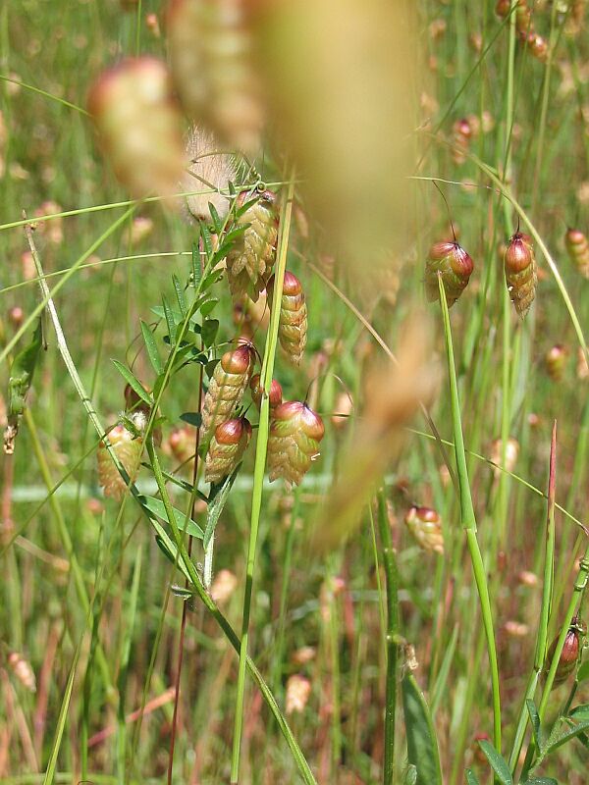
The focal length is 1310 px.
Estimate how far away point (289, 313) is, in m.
0.206
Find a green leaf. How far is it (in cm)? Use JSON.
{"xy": [151, 348], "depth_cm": 22.3}
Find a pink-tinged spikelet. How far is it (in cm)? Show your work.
Position in the image: (291, 317)
Edge pixels: (287, 270), (296, 364)
Size in the image = √((296 - 287)² + (364 - 270)²) = 94 px
Actual size ≈ 1.5 cm
Depth = focal length · actual size / size in the image = 1310 · 1.5 / 94 = 20.9 cm
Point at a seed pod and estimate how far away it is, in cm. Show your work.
Position in the image: (139, 126)
Edge pixels: (125, 60), (156, 193)
Size in the image = √((156 - 125)² + (193 - 60)²) = 137 px
Actual size ≈ 1.3 cm
Depth = focal length · actual size / size in the image = 1310 · 1.3 / 137 = 12.4 cm
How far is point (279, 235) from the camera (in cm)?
20.1
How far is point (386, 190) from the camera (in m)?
0.107
